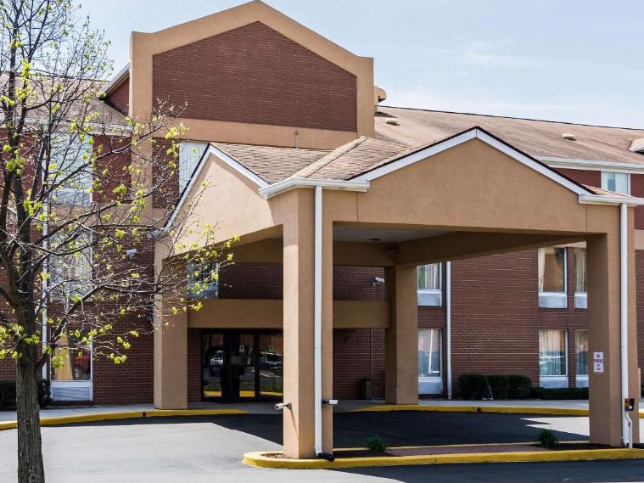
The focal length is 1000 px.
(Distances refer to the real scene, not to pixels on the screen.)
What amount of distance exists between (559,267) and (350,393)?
8.75m

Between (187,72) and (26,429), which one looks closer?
(26,429)

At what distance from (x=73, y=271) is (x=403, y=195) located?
6831mm

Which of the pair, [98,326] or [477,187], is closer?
[98,326]

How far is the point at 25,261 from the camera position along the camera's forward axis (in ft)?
35.2

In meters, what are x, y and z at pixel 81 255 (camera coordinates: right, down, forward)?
(-2.84, 0.16, 11.89)

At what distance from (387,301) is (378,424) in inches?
221

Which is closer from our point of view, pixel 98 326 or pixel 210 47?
pixel 98 326

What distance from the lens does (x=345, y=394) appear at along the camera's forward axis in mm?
29280

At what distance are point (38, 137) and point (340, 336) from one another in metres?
19.1

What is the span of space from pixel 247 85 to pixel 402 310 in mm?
7763

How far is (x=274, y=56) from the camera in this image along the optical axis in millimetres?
29118

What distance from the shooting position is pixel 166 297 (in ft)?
76.1

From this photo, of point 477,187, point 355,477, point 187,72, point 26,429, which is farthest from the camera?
point 187,72

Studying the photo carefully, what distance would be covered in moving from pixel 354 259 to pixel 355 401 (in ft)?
15.5

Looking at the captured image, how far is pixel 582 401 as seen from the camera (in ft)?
102

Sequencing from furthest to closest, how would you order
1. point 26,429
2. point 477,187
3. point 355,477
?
point 477,187
point 355,477
point 26,429

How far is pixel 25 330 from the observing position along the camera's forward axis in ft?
34.6

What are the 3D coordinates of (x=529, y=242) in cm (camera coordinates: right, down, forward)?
(420, 2, 2034)

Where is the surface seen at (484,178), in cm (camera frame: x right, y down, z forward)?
(292, -113, 1800)

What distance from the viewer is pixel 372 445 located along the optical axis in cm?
1689

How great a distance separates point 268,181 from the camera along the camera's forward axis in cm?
1762

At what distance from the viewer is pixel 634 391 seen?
18.5 meters
